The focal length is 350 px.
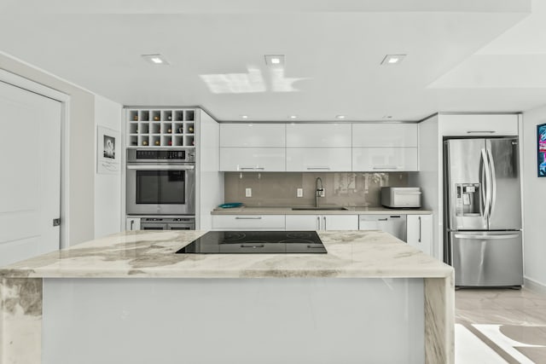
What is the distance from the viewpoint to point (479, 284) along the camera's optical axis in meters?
4.08

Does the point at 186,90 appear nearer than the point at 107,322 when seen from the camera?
No

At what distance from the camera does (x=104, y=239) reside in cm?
204

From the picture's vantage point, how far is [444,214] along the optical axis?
13.8ft

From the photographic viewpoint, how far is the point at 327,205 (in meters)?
5.02

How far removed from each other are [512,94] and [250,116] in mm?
2771

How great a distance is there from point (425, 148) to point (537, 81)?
1.54 m

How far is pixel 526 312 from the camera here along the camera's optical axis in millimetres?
3414

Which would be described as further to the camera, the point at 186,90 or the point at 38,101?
the point at 186,90

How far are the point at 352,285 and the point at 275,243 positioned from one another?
0.47 m

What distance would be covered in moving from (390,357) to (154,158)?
125 inches

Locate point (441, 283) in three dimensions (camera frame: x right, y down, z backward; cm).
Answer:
(67, 40, -140)

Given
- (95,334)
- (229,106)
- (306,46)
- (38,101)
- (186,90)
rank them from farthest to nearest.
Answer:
(229,106)
(186,90)
(38,101)
(306,46)
(95,334)

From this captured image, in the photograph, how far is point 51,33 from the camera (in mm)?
1962

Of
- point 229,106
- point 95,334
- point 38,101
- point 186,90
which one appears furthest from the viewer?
point 229,106

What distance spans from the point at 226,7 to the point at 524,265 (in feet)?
14.8

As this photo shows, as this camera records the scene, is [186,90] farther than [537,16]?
Yes

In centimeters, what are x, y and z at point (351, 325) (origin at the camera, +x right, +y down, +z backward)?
(35, 64, -157)

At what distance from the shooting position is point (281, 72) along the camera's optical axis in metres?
2.62

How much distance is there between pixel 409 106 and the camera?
3871mm

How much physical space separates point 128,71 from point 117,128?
135cm

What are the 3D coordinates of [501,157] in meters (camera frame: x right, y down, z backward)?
(2.67, -0.29, -4.11)

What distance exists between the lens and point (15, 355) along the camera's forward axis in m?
1.46
